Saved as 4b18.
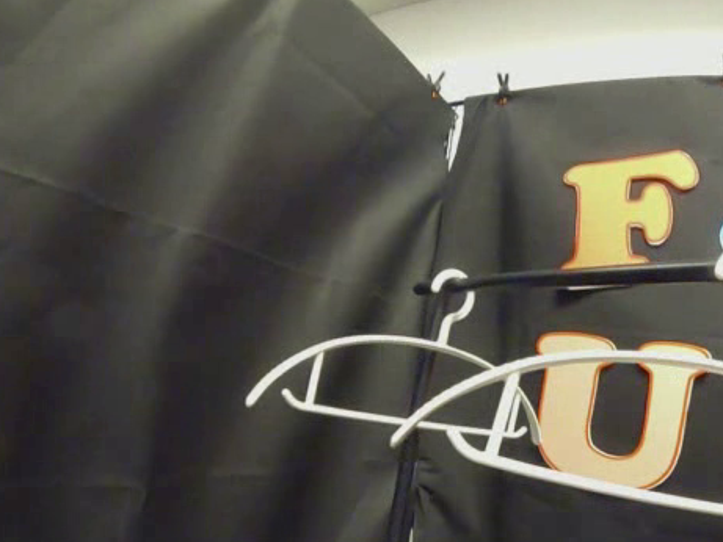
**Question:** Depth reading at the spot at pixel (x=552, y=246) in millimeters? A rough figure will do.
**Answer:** 883 mm

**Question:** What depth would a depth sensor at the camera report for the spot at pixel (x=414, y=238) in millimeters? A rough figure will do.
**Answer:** 1066 mm

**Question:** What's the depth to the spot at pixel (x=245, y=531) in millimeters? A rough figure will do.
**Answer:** 675 mm

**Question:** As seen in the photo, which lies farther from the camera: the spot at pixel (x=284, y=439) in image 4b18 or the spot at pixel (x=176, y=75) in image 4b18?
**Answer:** the spot at pixel (x=284, y=439) in image 4b18

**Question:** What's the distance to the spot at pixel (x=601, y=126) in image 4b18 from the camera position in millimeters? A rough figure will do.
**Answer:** 911 mm

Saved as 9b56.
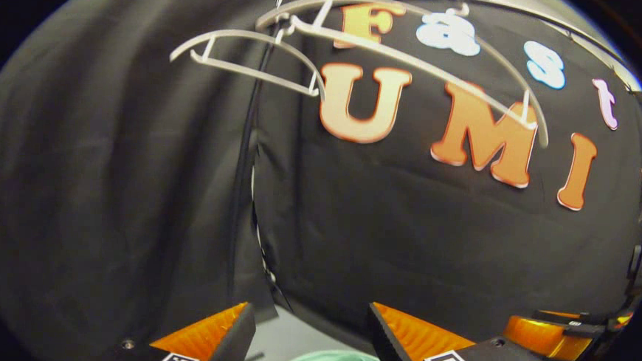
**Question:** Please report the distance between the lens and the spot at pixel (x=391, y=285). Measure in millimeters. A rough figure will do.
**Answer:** 763 mm

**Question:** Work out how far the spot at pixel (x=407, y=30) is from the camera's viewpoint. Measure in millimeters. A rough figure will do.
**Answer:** 612 mm

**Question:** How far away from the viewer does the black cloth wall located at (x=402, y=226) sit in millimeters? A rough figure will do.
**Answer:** 739 mm

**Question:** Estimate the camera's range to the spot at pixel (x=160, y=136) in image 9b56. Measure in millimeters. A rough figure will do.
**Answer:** 529 mm

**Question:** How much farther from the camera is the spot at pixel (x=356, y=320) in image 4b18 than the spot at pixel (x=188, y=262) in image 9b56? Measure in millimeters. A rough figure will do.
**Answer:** 221 mm

